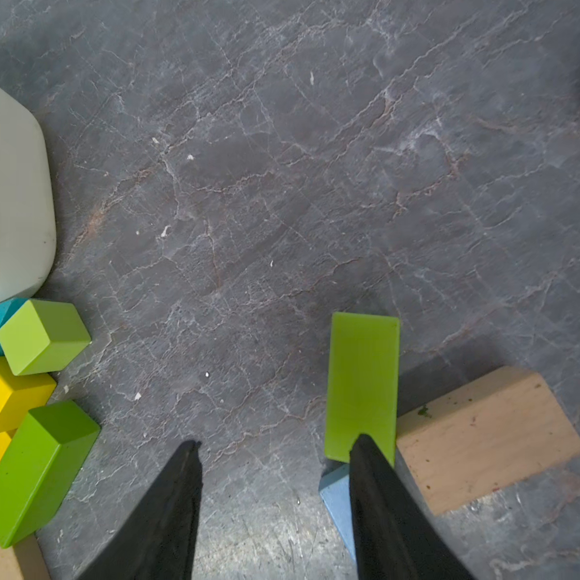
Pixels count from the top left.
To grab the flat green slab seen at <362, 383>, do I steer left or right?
Right

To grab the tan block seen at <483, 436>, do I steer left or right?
Right

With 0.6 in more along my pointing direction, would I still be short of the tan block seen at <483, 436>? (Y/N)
Y

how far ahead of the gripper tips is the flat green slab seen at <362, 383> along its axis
0.044 m

